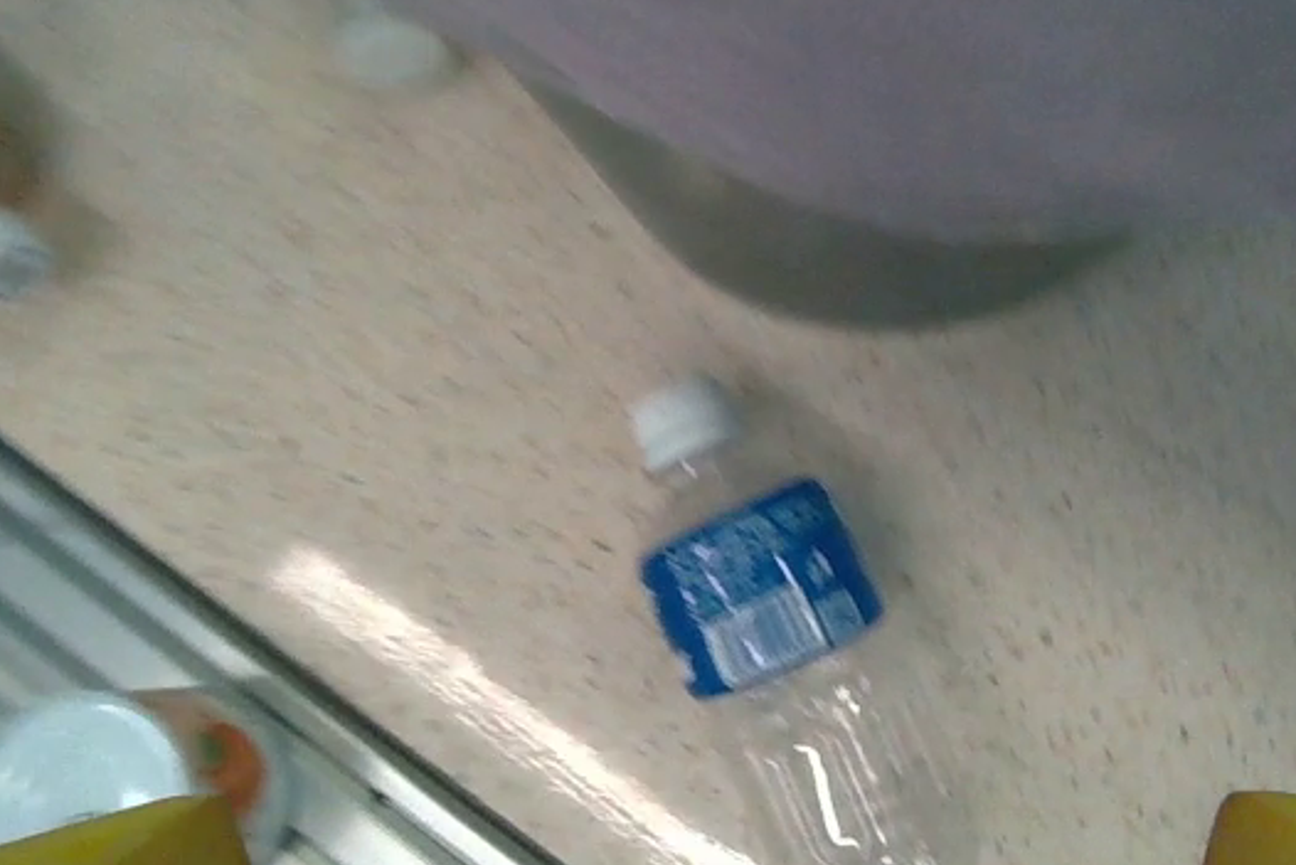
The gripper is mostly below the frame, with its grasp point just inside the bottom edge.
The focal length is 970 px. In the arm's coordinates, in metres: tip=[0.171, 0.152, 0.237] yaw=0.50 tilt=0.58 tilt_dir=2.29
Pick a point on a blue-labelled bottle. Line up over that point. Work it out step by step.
Blue-labelled bottle: at (779, 624)
Where the gripper would land: (817, 665)
Gap right in the image ≈ -0.007 m
Gap up in the image ≈ 0.015 m
Image right, in the arm's axes = (cos(yaw), sin(yaw)) = (cos(0.50), sin(0.50)) = (0.878, 0.479)
Image up, in the arm's axes = (-sin(yaw), cos(yaw)) = (-0.479, 0.878)
Move = gap right × image right + gap up × image up = -0.007 × (0.878, 0.479) + 0.015 × (-0.479, 0.878) = (-0.013, 0.010) m
Goal = tip + move = (0.171, 0.152) + (-0.013, 0.010) = (0.158, 0.162) m
Distance to move = √((-0.013)² + 0.010²) = 0.016 m
Lined up already (within 0.02 m)? 0.016 < 0.02, so yes
